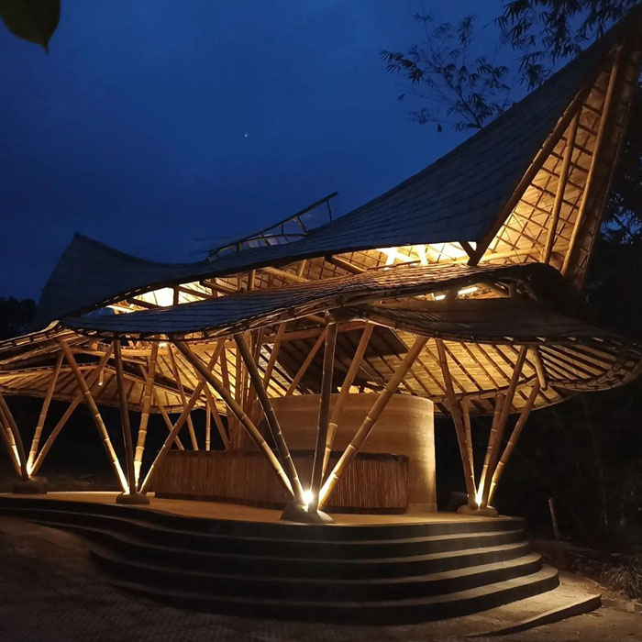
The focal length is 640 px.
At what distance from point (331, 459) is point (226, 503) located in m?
2.81

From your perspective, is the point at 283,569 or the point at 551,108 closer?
the point at 283,569

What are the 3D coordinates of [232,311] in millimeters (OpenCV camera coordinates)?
(-1311, -143, 9484)

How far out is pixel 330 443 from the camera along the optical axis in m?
10.1

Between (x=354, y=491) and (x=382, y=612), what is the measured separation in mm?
4642

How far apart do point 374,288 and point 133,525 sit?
4911 millimetres

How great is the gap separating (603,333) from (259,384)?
4937 mm

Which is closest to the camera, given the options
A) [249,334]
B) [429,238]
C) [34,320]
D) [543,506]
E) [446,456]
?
[429,238]

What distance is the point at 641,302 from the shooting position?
19.5m

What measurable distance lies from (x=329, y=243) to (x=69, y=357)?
19.4 ft

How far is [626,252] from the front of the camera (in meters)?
19.7

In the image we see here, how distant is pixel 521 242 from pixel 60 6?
14990 mm

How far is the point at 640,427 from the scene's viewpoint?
709 inches

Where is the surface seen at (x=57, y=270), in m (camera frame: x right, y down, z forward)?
(-7.84, -1.51, 19.03)

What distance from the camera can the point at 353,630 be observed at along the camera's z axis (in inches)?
264

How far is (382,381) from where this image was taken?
17.9 metres

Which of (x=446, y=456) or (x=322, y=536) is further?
(x=446, y=456)

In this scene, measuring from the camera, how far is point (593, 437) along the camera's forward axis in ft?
57.6

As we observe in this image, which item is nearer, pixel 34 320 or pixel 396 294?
pixel 396 294

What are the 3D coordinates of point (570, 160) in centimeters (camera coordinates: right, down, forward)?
(476, -308, 1225)

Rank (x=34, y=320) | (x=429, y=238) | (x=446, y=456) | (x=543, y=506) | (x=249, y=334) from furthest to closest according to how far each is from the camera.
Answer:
(x=446, y=456), (x=543, y=506), (x=34, y=320), (x=249, y=334), (x=429, y=238)

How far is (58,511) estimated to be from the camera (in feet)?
37.8

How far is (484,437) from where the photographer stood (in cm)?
2327
